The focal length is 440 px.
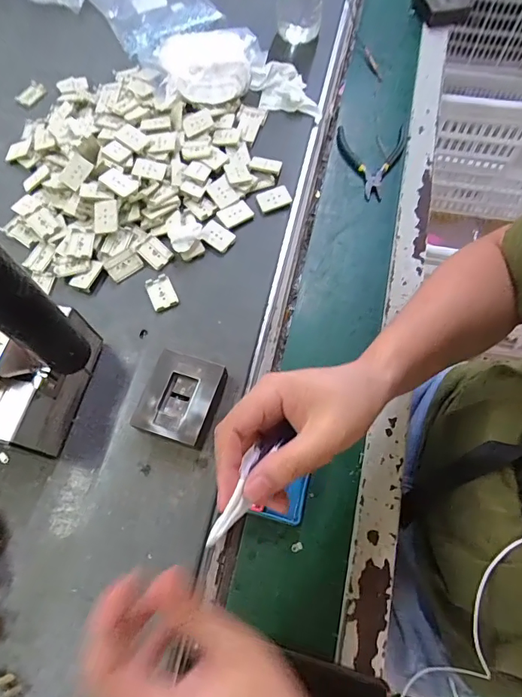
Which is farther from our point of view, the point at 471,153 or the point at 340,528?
the point at 471,153

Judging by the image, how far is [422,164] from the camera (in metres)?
0.59

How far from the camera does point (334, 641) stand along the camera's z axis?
14.84 inches

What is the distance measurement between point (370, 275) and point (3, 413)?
0.40 meters

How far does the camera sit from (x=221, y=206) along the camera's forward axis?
20.27 inches

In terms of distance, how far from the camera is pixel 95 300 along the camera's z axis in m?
0.47

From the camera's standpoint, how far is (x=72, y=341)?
30.3 cm

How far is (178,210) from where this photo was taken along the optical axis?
50.8 centimetres

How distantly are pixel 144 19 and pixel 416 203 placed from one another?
478mm

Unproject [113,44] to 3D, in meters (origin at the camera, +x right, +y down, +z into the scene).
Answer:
(-0.212, -0.437, 0.627)

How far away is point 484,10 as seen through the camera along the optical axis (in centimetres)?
134.1

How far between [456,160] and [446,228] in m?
0.15

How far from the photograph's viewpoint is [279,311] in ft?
1.64

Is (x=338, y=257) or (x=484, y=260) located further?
(x=338, y=257)

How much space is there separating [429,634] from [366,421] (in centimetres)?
34.1

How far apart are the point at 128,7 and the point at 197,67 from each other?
0.21 metres

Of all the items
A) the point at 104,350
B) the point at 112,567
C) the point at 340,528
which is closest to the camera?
the point at 112,567

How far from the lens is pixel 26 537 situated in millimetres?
388

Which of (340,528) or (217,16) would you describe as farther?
(217,16)

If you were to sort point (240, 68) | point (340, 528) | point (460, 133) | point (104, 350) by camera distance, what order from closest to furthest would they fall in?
1. point (340, 528)
2. point (104, 350)
3. point (240, 68)
4. point (460, 133)

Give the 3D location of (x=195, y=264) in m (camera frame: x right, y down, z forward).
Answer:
(-0.073, -0.094, 0.492)

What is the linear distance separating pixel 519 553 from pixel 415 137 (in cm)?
52.3

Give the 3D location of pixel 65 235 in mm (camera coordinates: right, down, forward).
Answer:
(-220, -127, 492)
